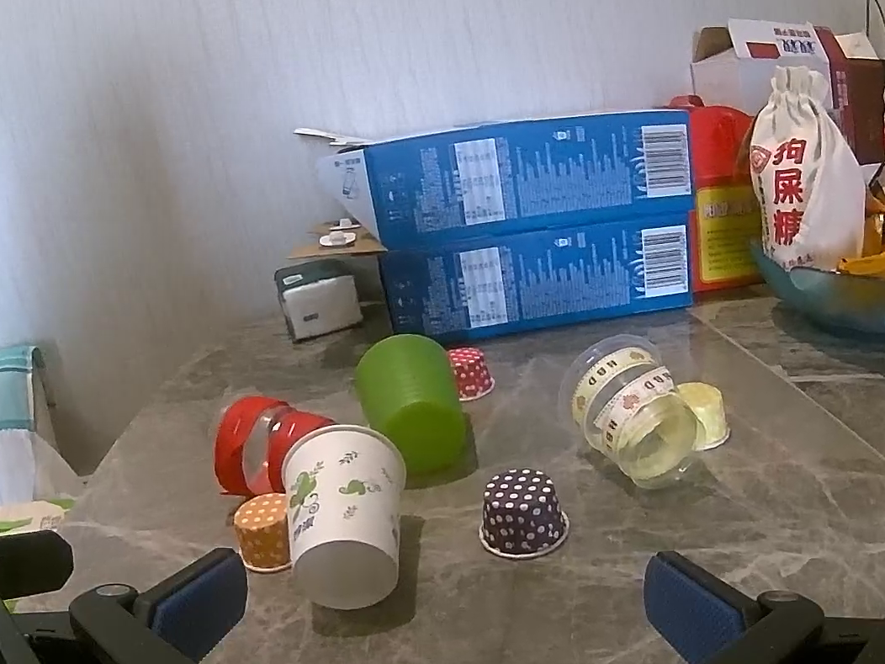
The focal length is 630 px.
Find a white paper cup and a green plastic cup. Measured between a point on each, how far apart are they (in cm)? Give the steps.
White paper cup: pixel (344, 477), depth ≈ 30.9 cm
Green plastic cup: pixel (405, 379), depth ≈ 40.7 cm
Offset across the image ≈ 5.9 cm
Depth offset = 40.7 − 30.9 = 9.8 cm
Straight-line distance = √(offset across the image² + depth offset²) = √(5.9² + 9.8²) = 11.4 cm
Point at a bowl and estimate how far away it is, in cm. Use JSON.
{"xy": [849, 306], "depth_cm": 43.1}
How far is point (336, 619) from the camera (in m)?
0.301
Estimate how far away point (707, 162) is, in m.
0.560
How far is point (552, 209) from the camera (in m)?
0.556
